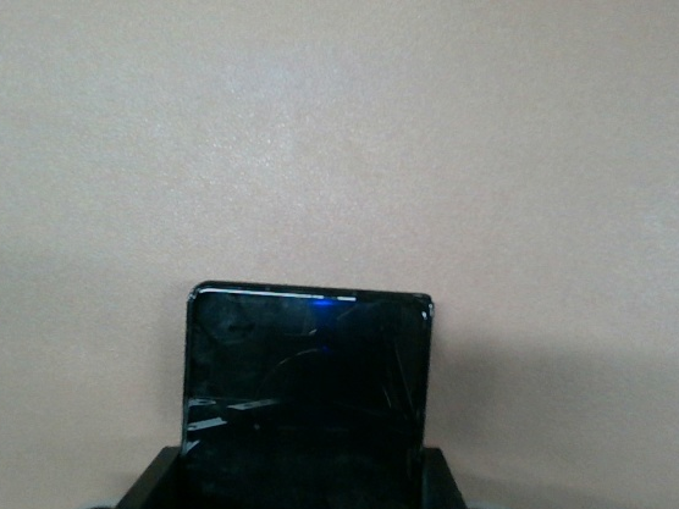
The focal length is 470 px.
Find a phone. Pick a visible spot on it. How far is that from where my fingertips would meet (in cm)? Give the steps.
Where the fingertips would meet: at (305, 466), depth ≈ 16.4 cm
Phone: at (307, 377), depth ≈ 13.9 cm
Ahead = object depth - fingertip depth = 13.9 - 16.4 = -2.5 cm
Right of the fingertips ≈ 0.2 cm
Down from the fingertips ≈ -3.5 cm
Straight-line distance = √(ahead² + right² + down²) = √((-2.5)² + 0.2² + (-3.5)²) = 4.3 cm
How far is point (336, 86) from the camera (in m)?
0.147
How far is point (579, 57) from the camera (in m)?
0.143
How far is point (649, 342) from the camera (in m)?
0.146
